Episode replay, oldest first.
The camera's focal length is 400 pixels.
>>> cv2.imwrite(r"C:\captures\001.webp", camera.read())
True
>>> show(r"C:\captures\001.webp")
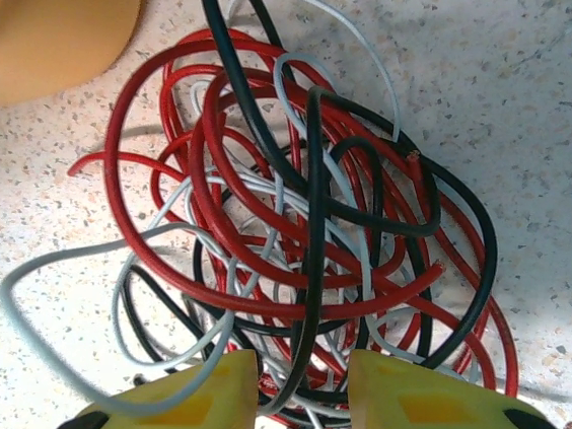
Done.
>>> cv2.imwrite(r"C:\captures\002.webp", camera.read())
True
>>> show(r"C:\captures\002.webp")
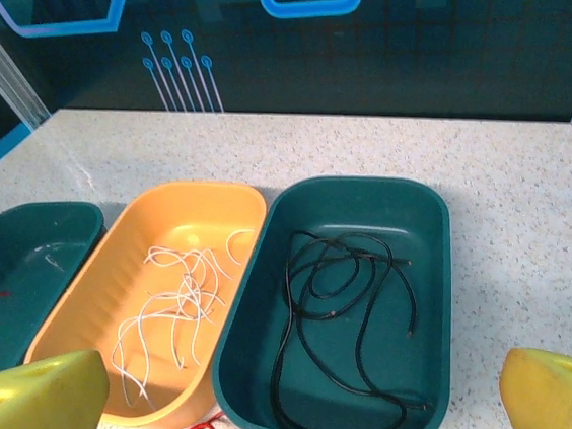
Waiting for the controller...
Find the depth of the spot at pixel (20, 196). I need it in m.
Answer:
around 0.610 m
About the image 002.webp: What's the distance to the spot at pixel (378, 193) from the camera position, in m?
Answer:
around 0.392 m
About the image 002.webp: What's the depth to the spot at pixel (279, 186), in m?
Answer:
around 0.508 m
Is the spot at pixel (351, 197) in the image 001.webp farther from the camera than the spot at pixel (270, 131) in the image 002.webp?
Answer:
no
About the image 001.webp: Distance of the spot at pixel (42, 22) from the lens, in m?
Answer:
around 0.119 m
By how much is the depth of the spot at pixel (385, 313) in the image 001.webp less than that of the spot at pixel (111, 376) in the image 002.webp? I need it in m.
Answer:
0.230 m
